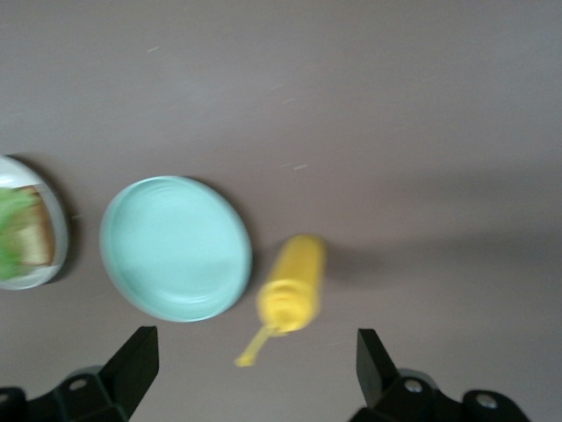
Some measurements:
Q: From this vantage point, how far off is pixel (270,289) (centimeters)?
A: 29.6 centimeters.
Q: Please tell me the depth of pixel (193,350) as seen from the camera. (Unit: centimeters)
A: 50.0 centimeters.
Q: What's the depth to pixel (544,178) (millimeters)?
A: 356 millimeters.
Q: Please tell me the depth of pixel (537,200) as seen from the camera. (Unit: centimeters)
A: 36.2 centimeters.
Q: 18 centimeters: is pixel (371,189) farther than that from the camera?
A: Yes.
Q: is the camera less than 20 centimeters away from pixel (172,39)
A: No.
